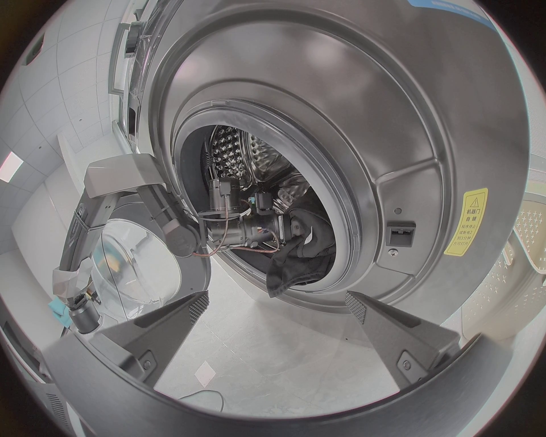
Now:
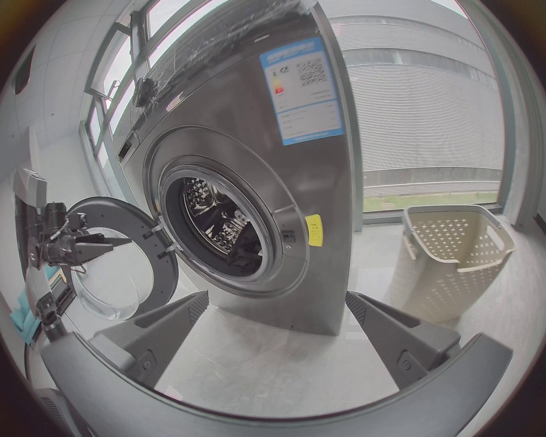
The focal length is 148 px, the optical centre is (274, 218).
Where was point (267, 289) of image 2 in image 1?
[326, 302]
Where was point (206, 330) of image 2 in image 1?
[243, 326]
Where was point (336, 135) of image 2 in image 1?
moved
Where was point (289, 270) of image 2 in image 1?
[377, 288]
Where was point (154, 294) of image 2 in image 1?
[183, 291]
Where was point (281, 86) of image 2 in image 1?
out of view
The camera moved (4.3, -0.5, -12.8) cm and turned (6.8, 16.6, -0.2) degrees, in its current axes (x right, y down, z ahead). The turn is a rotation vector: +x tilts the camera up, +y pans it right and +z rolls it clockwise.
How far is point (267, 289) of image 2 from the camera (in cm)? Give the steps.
Same point in image 1: (326, 302)
Lens distortion: too large to triangulate
Depth ~ 35.8 cm
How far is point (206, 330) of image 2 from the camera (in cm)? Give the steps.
Same point in image 1: (243, 326)
Lens distortion: too large to triangulate
Depth ~ 55.0 cm
